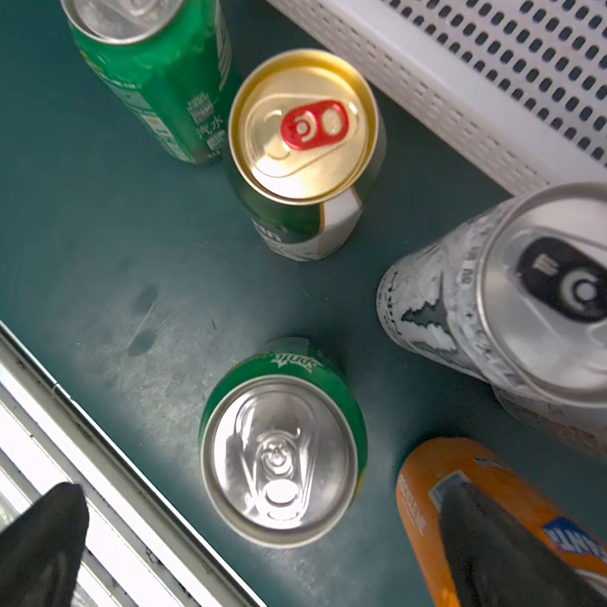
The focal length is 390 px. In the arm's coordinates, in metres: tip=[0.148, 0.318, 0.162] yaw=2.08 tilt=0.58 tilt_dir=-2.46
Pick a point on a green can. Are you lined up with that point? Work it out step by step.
Green can: at (280, 461)
Spot straight below the gripper: (269, 459)
Offset right in the picture ≈ 0.003 m
Offset up in the picture ≈ -0.001 m
Picture right, in the arm's axes = (cos(yaw), sin(yaw)) = (cos(2.08), sin(2.08)) = (-0.487, 0.873)
Picture up, in the arm's axes = (-sin(yaw), cos(yaw)) = (-0.873, -0.487)
Move = offset right * picture right + offset up * picture up = 0.003 * (-0.487, 0.873) + (-0.001) * (-0.873, -0.487) = (-0.001, 0.003) m
Target = tip + move = (0.148, 0.318) + (-0.001, 0.003) = (0.147, 0.321) m
Length of the move = sqrt((-0.001)^2 + 0.003^2) = 0.003 m
Lined up (within 0.02 m)? 0.003 < 0.02, so yes
